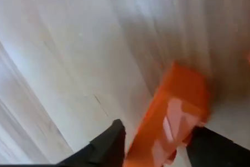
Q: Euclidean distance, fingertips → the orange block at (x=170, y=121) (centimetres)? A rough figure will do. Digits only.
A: 3
